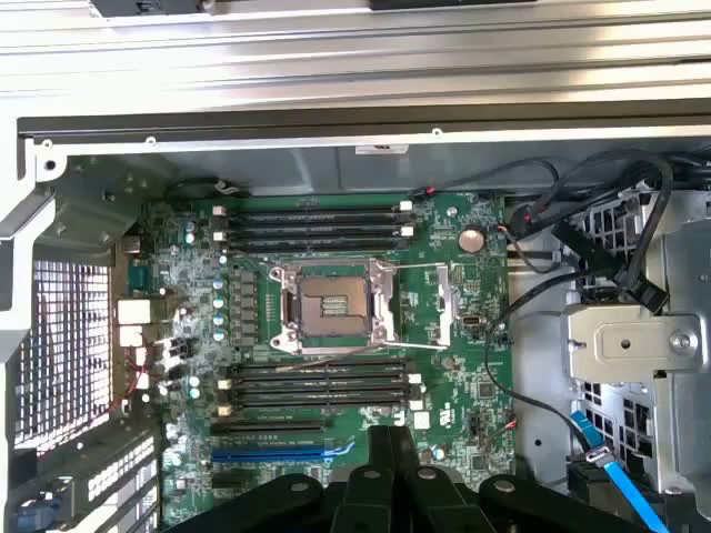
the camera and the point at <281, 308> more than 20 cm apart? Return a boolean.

true

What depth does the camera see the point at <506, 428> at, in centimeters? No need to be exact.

35 cm

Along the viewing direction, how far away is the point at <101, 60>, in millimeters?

387 mm

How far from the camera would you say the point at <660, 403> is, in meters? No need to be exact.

0.27 m

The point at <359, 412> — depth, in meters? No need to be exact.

0.36 m

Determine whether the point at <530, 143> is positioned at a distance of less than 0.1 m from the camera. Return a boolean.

false

